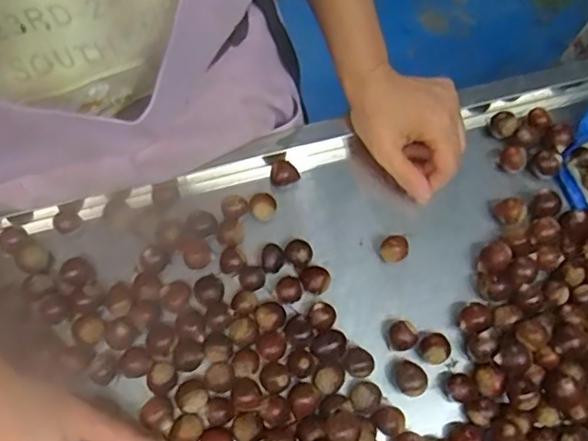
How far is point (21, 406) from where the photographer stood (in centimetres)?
37.0

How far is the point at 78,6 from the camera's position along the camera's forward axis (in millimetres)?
239

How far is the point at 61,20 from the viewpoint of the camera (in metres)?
0.244

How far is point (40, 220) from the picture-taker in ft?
1.645

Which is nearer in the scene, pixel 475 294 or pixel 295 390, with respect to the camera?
pixel 295 390

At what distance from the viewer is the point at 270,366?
0.425 metres

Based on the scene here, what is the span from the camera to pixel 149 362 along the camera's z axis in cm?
42.8

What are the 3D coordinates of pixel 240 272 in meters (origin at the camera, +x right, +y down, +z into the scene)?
(-0.041, 0.041, 0.450)

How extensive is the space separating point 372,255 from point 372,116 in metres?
0.112

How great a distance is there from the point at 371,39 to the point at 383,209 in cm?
14.0

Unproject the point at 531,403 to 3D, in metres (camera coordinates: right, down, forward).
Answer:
(0.166, 0.128, 0.406)

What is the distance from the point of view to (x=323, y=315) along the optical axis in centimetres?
43.5

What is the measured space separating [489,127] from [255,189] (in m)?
0.214

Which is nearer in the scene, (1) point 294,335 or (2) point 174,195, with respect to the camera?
(1) point 294,335

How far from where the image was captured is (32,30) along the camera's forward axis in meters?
0.245

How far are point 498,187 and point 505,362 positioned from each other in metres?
0.158

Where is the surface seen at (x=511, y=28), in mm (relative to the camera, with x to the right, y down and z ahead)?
(558, -492, 1491)

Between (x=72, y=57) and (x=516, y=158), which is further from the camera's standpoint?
(x=516, y=158)

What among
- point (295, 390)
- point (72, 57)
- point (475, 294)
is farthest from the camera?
point (475, 294)

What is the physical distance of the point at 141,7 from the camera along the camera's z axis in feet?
0.839

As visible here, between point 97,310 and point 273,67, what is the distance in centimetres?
23.4

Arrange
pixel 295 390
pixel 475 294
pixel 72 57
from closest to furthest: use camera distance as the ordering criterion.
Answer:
pixel 72 57, pixel 295 390, pixel 475 294

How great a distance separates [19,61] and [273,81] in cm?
23.1
